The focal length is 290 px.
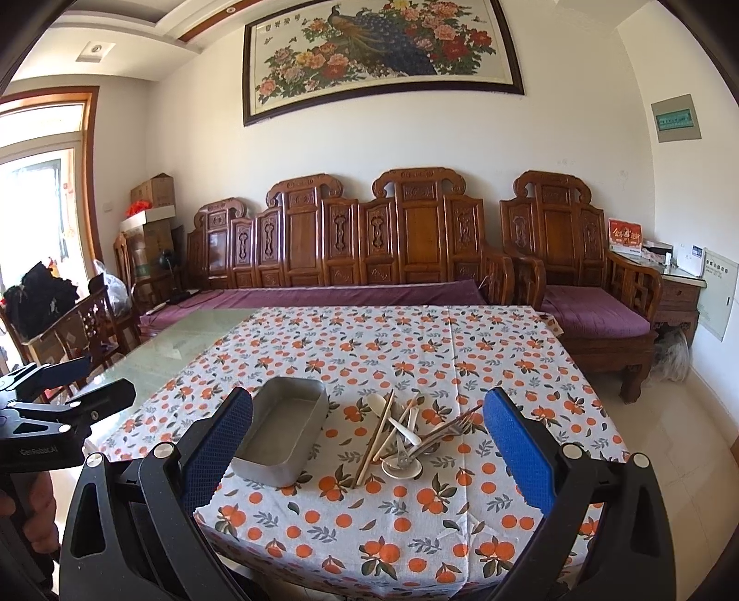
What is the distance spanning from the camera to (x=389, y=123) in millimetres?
1389

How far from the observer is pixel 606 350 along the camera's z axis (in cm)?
84.1

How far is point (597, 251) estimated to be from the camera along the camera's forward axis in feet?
4.07

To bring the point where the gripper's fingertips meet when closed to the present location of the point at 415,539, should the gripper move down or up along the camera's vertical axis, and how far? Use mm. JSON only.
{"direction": "down", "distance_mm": 235}

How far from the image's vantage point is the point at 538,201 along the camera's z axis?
130.1 centimetres

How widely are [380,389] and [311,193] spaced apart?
4.626 feet

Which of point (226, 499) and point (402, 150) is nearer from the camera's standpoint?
point (226, 499)

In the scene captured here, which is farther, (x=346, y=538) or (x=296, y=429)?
(x=296, y=429)

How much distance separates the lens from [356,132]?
57.08 inches

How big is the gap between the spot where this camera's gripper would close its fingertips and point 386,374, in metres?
0.48

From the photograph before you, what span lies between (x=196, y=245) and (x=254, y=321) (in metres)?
1.44

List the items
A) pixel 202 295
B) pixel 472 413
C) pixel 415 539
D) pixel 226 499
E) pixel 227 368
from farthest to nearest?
pixel 202 295
pixel 227 368
pixel 472 413
pixel 226 499
pixel 415 539

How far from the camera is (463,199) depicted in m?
1.42

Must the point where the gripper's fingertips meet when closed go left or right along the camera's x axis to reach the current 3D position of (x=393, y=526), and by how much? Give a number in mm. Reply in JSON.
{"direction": "right", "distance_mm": 30}

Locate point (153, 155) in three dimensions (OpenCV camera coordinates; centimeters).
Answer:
(-198.7, -145.0, 175.9)

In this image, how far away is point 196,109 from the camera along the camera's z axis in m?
1.54

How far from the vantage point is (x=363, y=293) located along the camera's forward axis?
1461 mm

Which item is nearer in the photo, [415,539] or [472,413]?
[415,539]

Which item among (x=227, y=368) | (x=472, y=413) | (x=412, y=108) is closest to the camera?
(x=472, y=413)

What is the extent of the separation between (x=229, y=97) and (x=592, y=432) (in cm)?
254.7

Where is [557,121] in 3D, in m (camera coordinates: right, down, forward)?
(1.133, -1.138, 1.123)

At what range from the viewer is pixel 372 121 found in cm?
140.4

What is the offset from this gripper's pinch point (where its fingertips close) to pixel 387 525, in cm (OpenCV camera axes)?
(2.3, 22.9, 15.2)

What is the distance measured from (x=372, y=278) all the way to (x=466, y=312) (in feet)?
2.69

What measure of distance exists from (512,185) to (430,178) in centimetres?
48.9

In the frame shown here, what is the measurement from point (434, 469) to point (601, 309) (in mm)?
1136

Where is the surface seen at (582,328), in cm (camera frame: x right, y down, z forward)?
(82.0, 6.4, 86.0)
